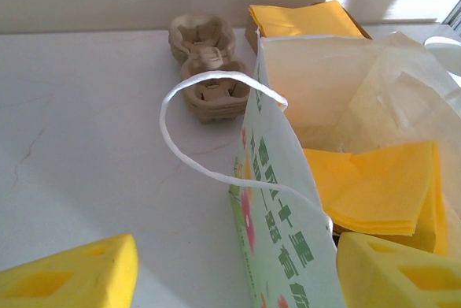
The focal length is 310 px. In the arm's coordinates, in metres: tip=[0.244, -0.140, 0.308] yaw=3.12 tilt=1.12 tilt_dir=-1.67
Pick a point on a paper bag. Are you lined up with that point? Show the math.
Paper bag: pixel (361, 94)
Where the gripper would land if lowered vertically: below the picture
Error right in the picture ≈ 0.135 m
Error up in the picture ≈ 0.178 m
Picture right, in the arm's axes = (cos(yaw), sin(yaw)) = (cos(3.12), sin(3.12)) = (-1.000, 0.022)
Picture up, in the arm's axes = (-sin(yaw), cos(yaw)) = (-0.022, -1.000)
Move = error right × picture right + error up × picture up = 0.135 × (-1.000, 0.022) + 0.178 × (-0.022, -1.000) = (-0.139, -0.175) m
New position = tip + move = (0.244, -0.140) + (-0.139, -0.175) = (0.105, -0.315) m
Length of the move = √((-0.139)² + (-0.175)²) = 0.223 m
Lined up (within 0.02 m)? 0.223 ≥ 0.02, so no
